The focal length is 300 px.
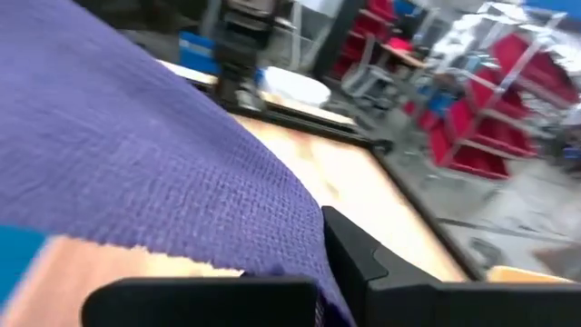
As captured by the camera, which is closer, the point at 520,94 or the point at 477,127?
the point at 520,94

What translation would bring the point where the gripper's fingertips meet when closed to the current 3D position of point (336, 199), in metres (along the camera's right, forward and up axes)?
(0.064, 0.380, -0.039)

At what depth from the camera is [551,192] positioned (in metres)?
3.303

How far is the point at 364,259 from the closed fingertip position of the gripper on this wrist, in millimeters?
44

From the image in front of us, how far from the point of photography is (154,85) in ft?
0.271

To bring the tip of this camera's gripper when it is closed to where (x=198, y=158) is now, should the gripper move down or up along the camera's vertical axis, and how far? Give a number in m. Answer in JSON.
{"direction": "up", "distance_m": 0.020}

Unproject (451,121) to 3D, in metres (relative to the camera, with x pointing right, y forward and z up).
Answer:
(1.595, 2.913, 0.432)

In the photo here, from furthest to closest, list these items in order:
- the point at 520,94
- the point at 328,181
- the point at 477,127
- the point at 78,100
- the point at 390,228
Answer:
the point at 477,127 > the point at 520,94 > the point at 328,181 > the point at 390,228 > the point at 78,100

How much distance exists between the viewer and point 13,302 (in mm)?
207

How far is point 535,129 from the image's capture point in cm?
282.0

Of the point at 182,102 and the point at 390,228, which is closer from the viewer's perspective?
the point at 182,102

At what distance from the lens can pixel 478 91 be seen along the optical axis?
265.8 centimetres

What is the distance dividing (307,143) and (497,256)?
2857mm

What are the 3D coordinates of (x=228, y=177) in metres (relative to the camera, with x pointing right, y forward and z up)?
(-0.017, 0.077, -0.003)

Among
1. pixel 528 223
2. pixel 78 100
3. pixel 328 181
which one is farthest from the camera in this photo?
pixel 528 223

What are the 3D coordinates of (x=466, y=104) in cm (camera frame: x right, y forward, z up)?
(166.7, 278.8, 57.9)

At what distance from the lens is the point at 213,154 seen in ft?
0.262

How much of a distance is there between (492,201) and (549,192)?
2.062 feet

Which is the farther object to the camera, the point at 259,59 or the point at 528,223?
the point at 528,223

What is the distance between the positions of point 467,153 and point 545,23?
48.38 inches

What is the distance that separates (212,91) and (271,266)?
0.570 metres

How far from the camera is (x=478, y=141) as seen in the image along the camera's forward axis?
2830mm

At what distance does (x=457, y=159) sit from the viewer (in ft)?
9.791

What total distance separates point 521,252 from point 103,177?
12.047 feet

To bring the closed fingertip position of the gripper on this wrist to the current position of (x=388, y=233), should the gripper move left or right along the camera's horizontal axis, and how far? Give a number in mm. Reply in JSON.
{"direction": "right", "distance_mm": 145}

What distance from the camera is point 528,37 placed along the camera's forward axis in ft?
7.729

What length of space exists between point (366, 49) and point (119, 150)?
4189 mm
